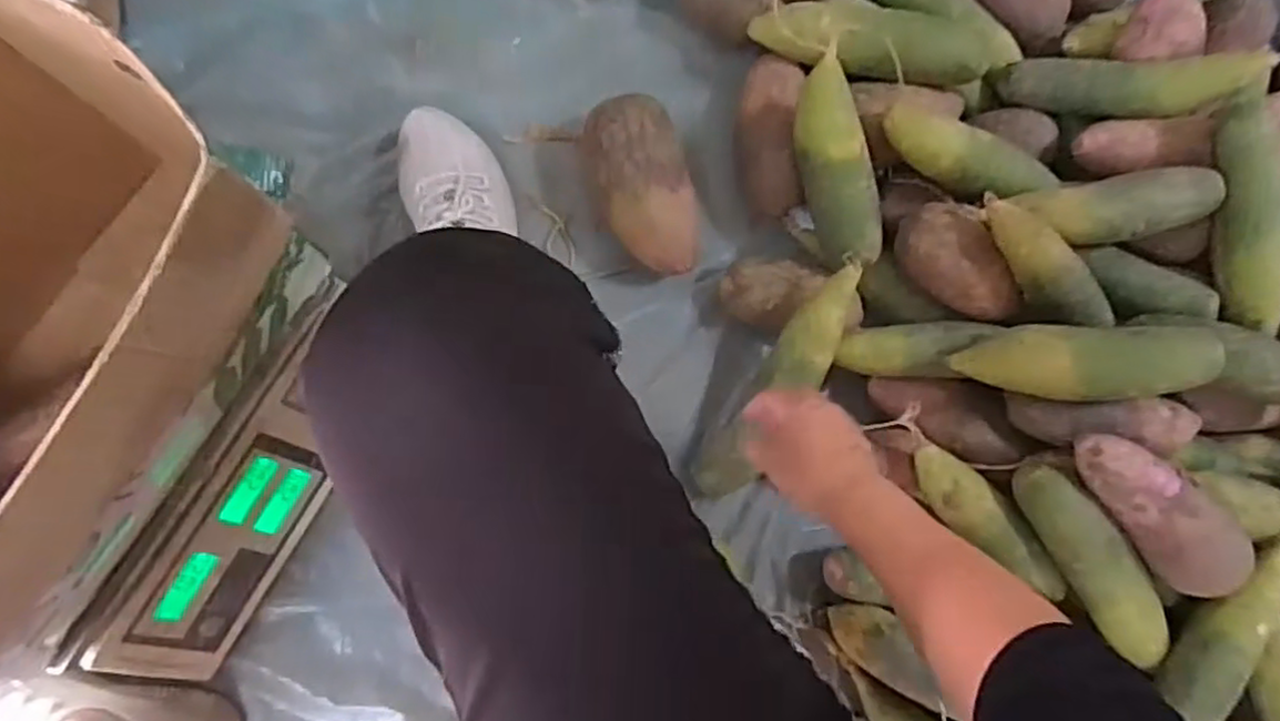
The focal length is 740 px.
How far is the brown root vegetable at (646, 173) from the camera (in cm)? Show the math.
Edge pixels: (616, 96), (670, 276)
Real size ≈ 17.0 cm
Size in pixels = √((670 − 616)² + (276 − 96)²) = 188 px
Distance = focal length × real size ÷ size in pixels = 740 × 17.0 ÷ 188 = 66.9 cm
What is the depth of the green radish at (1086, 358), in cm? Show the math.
Edge pixels: (946, 360), (1226, 360)
Real size ≈ 22.6 cm
Size in pixels = 1226 − 946 = 280 px
Distance = focal length × real size ÷ size in pixels = 740 × 22.6 ÷ 280 = 59.7 cm
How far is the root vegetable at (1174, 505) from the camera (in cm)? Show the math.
Edge pixels: (1073, 442), (1243, 584)
Real size ≈ 18.2 cm
Size in pixels = √((1243 − 1073)² + (584 − 442)²) = 222 px
Distance = focal length × real size ÷ size in pixels = 740 × 18.2 ÷ 222 = 60.7 cm
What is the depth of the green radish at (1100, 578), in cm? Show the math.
Edge pixels: (1026, 463), (1159, 664)
Real size ≈ 20.8 cm
Size in pixels = √((1159 − 1026)² + (664 − 463)²) = 241 px
Distance = focal length × real size ÷ size in pixels = 740 × 20.8 ÷ 241 = 63.9 cm
